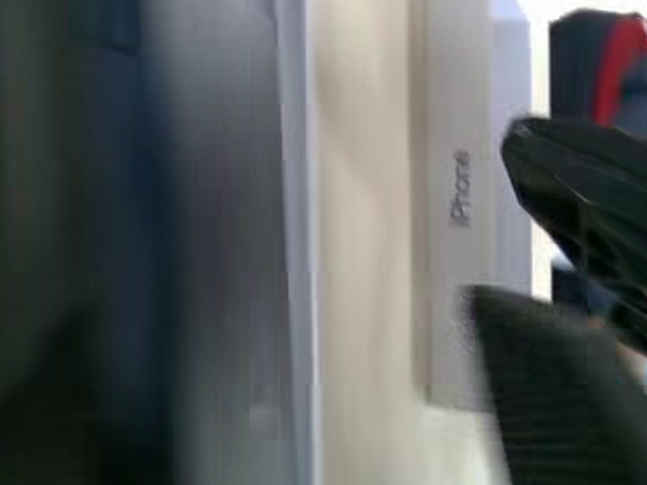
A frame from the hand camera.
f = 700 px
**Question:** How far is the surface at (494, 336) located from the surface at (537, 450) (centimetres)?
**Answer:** Best guess: 2.0 cm.

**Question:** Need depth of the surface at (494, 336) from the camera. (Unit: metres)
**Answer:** Roughly 0.097 m.

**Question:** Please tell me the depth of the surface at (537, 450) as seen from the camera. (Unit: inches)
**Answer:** 3.2 in from the camera.

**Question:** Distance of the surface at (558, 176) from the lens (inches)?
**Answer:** Maybe 5.6 in.

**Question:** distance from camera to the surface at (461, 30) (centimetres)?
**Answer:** The surface at (461, 30) sits about 27.7 cm away.

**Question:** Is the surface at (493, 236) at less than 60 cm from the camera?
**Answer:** Yes.

